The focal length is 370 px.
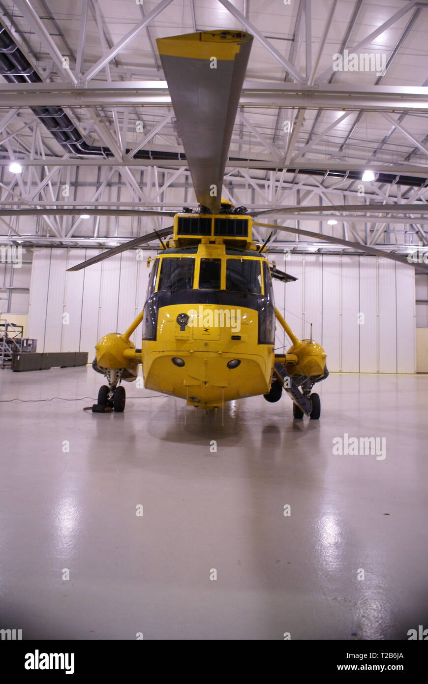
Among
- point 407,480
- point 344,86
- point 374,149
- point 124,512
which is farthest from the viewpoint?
point 374,149

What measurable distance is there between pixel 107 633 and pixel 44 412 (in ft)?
18.8

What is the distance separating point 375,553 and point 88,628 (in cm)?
165

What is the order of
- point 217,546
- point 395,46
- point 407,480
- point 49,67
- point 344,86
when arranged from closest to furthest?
point 217,546, point 407,480, point 344,86, point 395,46, point 49,67

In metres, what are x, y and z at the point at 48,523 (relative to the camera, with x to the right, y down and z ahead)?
(-1.14, 1.24, 2.52)

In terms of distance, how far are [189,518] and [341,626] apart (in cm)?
127

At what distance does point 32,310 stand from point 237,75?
2284 centimetres

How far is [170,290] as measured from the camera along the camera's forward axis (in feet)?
16.6

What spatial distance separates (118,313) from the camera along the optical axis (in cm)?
2138

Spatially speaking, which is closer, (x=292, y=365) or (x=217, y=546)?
(x=217, y=546)

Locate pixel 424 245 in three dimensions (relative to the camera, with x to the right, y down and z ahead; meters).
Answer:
(11.89, -5.47, 20.80)

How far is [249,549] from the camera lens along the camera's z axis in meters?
2.26

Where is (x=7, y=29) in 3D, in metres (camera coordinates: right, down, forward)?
(-4.92, -7.44, 8.75)

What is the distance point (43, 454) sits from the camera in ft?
13.6

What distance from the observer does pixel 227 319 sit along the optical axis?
4.59 meters

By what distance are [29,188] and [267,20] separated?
419 inches

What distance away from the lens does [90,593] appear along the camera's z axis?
1.80 metres

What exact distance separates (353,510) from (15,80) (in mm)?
13172

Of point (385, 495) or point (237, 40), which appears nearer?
point (237, 40)

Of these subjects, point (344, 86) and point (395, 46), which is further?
point (395, 46)

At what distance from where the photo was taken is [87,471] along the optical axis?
3.63m

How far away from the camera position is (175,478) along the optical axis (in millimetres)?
3498

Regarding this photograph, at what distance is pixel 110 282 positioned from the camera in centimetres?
2150
